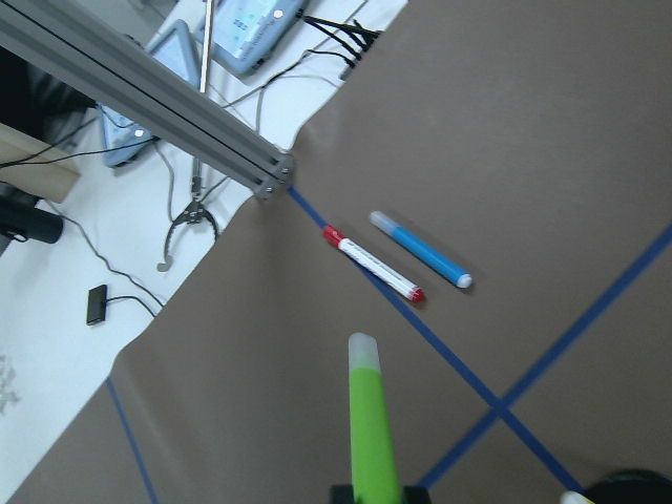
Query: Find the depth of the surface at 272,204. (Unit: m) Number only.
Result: 0.635
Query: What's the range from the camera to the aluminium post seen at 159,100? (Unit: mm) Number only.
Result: 477
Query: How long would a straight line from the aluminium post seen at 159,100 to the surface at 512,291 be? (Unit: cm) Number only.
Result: 38.6
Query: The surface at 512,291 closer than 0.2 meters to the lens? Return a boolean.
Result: false
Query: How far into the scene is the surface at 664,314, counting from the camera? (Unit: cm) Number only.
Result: 37.8
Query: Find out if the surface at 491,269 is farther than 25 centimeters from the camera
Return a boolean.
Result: true
